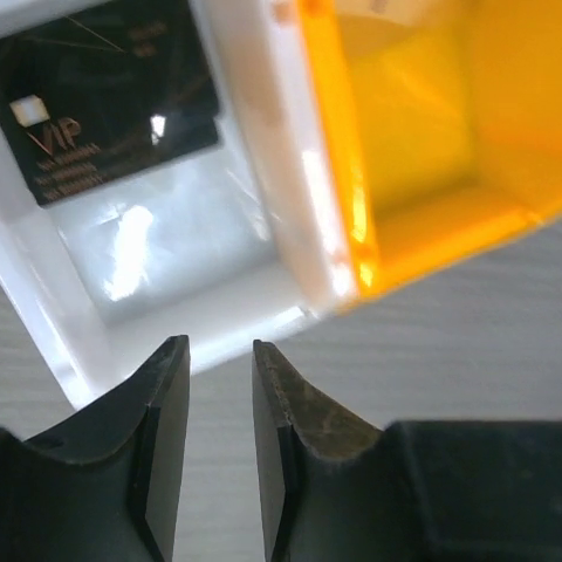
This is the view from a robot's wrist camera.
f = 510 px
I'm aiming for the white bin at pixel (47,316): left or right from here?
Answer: left
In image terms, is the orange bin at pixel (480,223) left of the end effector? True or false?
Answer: false
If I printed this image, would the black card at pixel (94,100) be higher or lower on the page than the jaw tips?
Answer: higher
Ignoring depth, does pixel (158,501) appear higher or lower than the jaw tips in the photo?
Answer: lower
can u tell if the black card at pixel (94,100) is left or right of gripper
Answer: left
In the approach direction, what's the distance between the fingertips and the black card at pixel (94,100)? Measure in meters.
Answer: around 0.106 m
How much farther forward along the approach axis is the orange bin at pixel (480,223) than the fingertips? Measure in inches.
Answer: around 4.1 in
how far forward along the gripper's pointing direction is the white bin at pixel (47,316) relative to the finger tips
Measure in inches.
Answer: around 0.9 in
